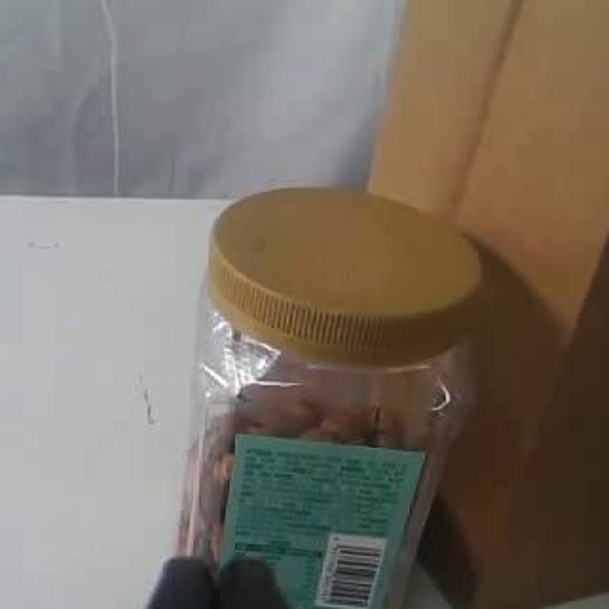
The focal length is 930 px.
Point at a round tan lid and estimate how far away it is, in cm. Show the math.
Location: (338, 276)
Edge pixels: (211, 244), (469, 309)
Size in pixels = sqrt((469 - 211)**2 + (309 - 244)**2) = 266 px
Real size ~ 7.6 cm
Distance from the camera = focal length * real size / size in pixels = 930 * 7.6 / 266 = 26.6 cm
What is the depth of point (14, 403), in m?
0.484
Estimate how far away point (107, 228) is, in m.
0.673
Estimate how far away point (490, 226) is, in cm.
32.6
